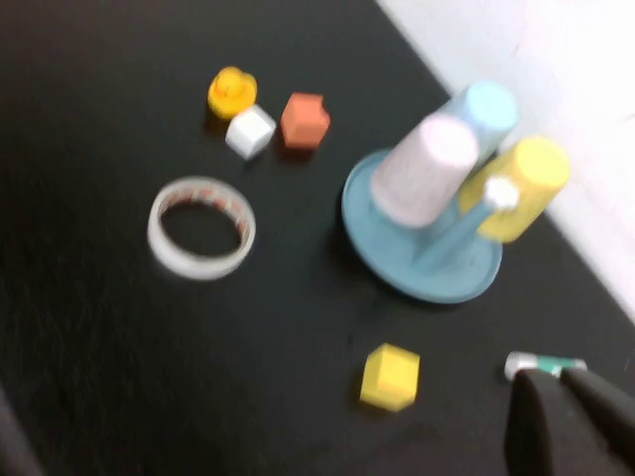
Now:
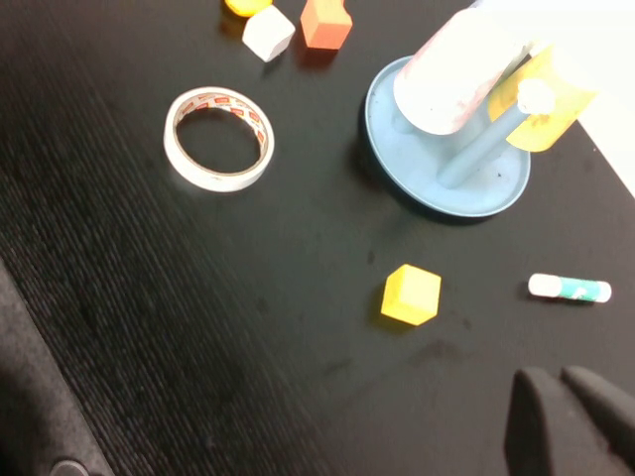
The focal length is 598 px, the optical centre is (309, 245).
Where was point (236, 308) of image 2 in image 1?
[215, 395]
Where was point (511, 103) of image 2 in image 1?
[480, 197]
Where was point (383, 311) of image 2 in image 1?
[363, 393]
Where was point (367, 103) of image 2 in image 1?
[344, 194]
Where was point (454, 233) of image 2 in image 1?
[431, 317]
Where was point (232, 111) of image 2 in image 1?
[215, 202]
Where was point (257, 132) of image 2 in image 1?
[238, 221]
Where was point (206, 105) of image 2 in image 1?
[190, 196]
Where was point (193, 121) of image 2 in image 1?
[177, 211]
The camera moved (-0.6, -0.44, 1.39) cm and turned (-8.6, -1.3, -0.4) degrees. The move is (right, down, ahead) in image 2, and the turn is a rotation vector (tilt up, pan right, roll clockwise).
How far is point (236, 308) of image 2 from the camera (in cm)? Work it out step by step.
Same point in image 1: (215, 395)
Lens distortion: small
Without the rotation = (215, 395) rotated by (8.6, 1.3, 0.4) degrees = (230, 301)
Shift in y = 301 - 308 = -7 px, too small to triangulate
Depth ≈ 45.7 cm
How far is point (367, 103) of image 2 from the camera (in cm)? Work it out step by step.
Same point in image 1: (344, 194)
Lens distortion: small
Without the rotation = (344, 194) rotated by (8.6, 1.3, 0.4) degrees = (359, 102)
Shift in x = 359 - 367 = -8 px, too small to triangulate
Depth ≈ 56.3 cm
